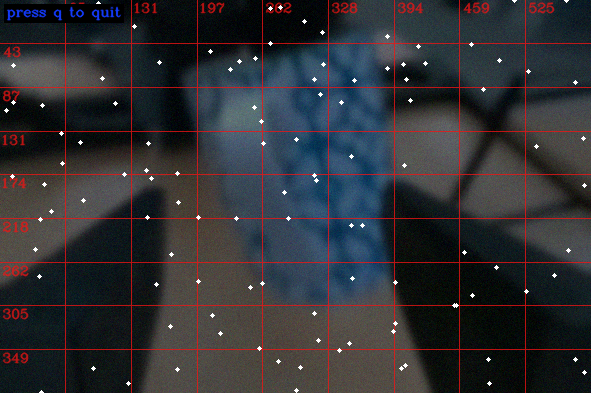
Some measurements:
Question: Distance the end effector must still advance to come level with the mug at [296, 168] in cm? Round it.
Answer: 8cm

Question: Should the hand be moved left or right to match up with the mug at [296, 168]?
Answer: right

